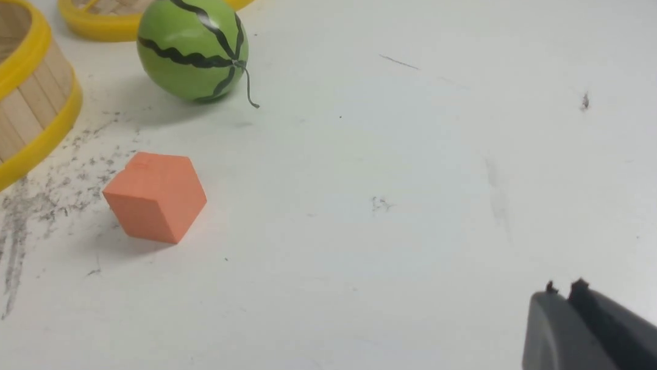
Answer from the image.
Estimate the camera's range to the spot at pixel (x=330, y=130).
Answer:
14.7in
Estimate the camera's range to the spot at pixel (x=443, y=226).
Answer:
11.6in
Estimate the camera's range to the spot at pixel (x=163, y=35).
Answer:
14.8in
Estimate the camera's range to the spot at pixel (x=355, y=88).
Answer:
16.0in
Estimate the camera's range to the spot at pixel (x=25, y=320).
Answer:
11.6in
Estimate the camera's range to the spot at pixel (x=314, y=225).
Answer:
12.2in
